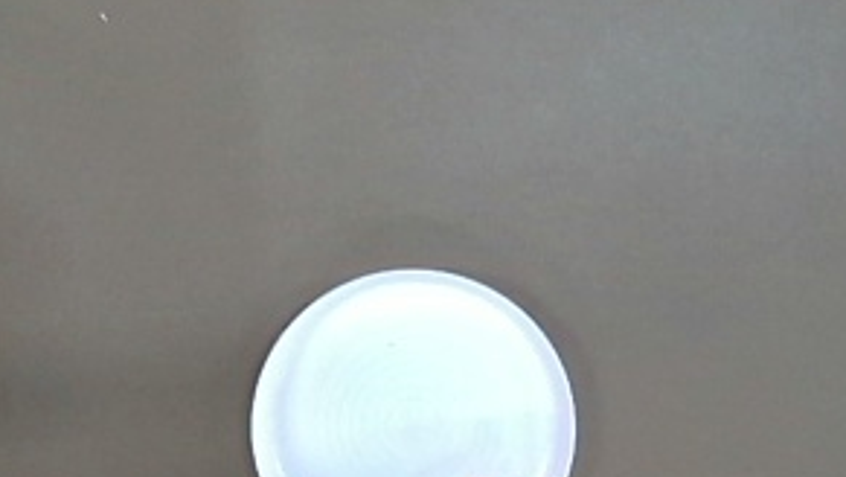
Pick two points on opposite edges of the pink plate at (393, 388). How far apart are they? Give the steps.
Actual span ≈ 18.6 cm
Edge pixels: (251, 430), (577, 430)
Span in the image = 577 − 251 = 326 px
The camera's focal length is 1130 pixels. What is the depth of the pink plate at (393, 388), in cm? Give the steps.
Distance = focal length × actual span ÷ span in the image = 1130 × 18.6 ÷ 326 = 64.5 cm
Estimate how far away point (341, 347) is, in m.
0.649
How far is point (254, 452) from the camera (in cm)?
64.3
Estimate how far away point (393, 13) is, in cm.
62.9
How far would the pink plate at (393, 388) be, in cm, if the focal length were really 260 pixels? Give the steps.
Distance = focal length × actual span ÷ span in the image = 260 × 18.6 ÷ 326 = 14.8 cm
